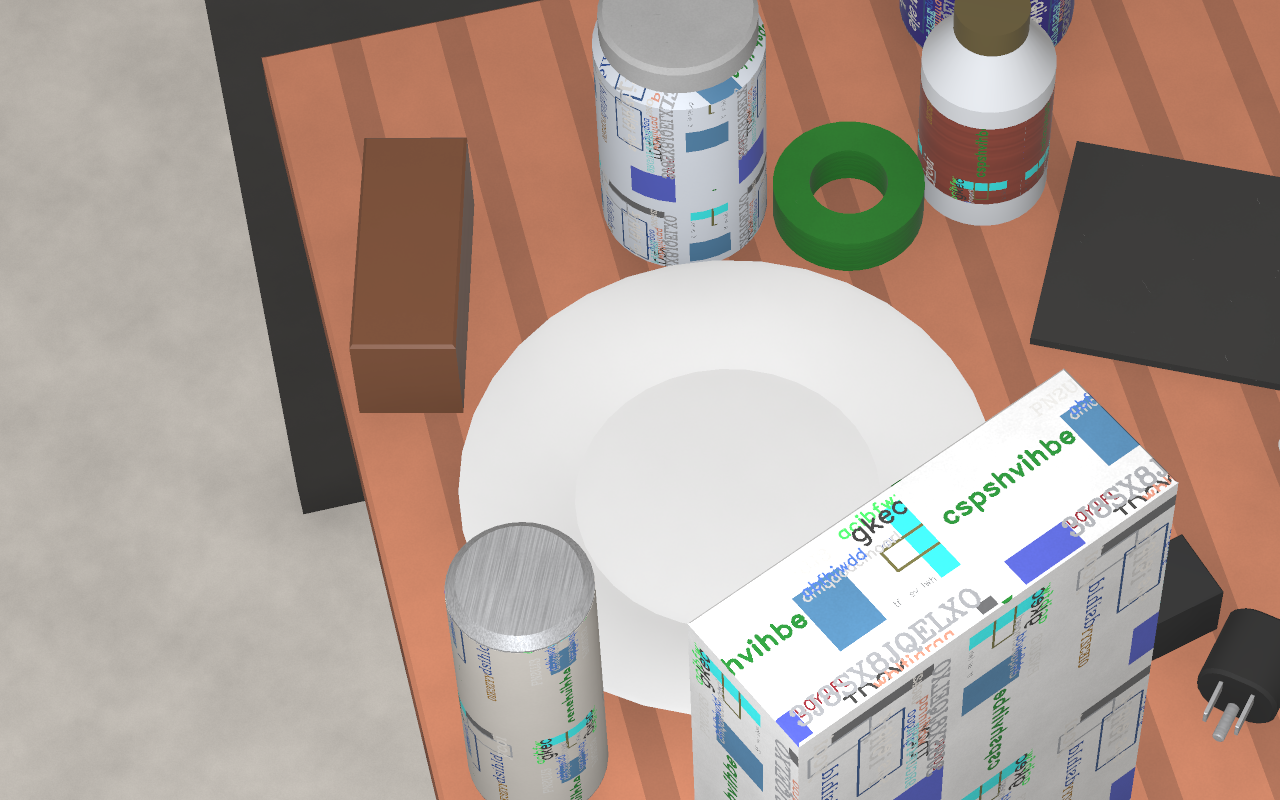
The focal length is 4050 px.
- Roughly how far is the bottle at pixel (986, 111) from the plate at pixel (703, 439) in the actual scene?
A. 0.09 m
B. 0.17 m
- B. 0.17 m
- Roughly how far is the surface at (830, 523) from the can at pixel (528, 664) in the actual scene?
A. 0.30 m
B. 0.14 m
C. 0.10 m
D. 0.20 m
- D. 0.20 m
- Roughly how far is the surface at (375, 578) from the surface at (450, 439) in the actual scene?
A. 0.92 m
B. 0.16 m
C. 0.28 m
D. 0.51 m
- A. 0.92 m
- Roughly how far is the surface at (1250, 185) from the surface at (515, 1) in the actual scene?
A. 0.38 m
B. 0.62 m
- B. 0.62 m
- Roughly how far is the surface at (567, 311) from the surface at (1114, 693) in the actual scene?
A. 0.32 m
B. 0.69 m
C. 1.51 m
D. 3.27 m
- A. 0.32 m
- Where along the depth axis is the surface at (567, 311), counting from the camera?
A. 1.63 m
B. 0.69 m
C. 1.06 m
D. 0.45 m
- A. 1.63 m
